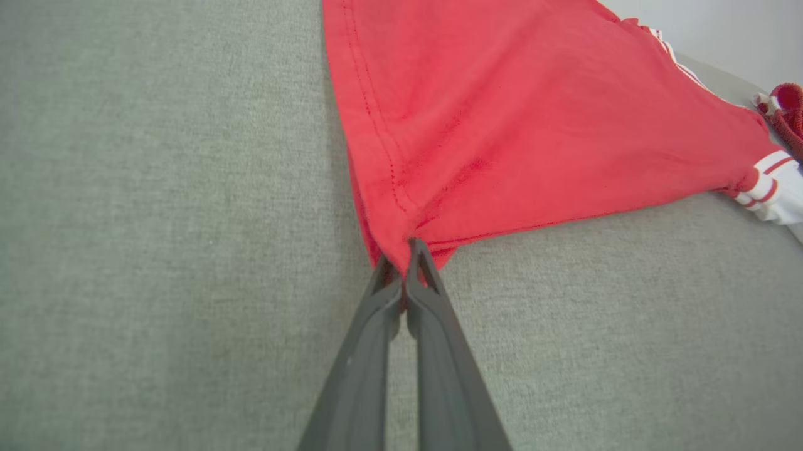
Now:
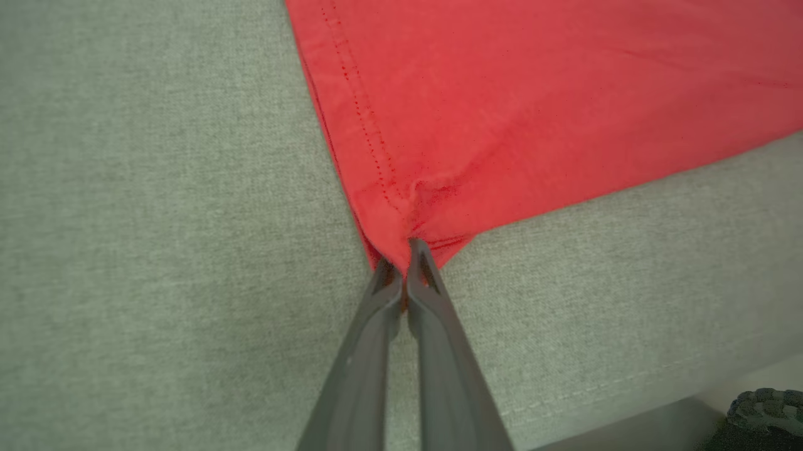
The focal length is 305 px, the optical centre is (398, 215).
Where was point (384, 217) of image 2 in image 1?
moved
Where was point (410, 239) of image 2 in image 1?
moved
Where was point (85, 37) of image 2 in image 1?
[123, 212]
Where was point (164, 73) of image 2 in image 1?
[210, 275]
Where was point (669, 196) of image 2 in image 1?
[659, 417]
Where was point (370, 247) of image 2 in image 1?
moved
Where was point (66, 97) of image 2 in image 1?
[97, 292]
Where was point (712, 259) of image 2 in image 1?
out of view
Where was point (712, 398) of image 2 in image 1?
out of view
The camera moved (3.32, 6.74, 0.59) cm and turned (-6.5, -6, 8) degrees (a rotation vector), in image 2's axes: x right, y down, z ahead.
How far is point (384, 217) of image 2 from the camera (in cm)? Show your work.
Match in image 1: it moved, so can't triangulate
Depth by eye ≈ 9.9 cm
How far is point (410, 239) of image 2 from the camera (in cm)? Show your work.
Match in image 1: it moved, so can't triangulate
Depth by eye ≈ 9.9 cm
